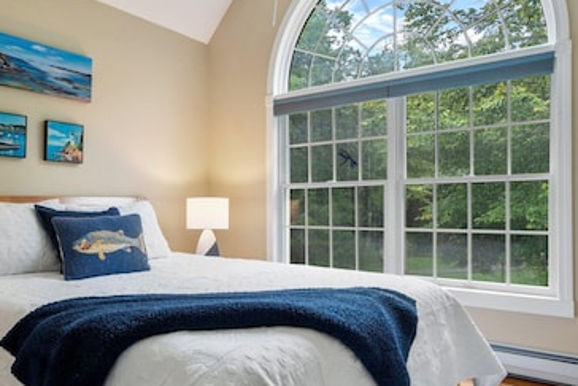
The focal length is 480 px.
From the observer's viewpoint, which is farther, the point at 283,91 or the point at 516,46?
the point at 283,91

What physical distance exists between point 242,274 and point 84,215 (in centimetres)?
98

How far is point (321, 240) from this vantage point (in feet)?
12.5

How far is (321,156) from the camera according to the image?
12.5ft

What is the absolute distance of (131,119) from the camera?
3.60 meters

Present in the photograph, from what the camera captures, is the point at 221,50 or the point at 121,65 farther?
the point at 221,50

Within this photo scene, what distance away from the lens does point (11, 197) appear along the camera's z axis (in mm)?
2774

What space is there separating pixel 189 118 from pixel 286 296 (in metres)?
2.81

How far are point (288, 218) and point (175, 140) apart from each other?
1.16 metres

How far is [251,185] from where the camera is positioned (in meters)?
4.03

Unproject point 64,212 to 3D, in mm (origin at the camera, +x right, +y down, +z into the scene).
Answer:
(-1258, 107, 2538)

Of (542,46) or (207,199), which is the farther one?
(207,199)

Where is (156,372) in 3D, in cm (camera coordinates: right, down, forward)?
(-31, 42, 108)

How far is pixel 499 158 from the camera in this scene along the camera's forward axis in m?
3.12

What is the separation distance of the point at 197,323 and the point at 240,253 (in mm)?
2833

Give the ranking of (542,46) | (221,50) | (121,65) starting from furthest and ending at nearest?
(221,50) → (121,65) → (542,46)

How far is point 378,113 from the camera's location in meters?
3.54

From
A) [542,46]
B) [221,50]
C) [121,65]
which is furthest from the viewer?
[221,50]

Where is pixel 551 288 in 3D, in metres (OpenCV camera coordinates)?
(1.51, 0.56, 2.91)

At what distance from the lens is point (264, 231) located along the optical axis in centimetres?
395

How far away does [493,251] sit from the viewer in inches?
123

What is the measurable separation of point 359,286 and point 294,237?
1.97 m

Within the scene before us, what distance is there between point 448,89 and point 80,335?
2790mm
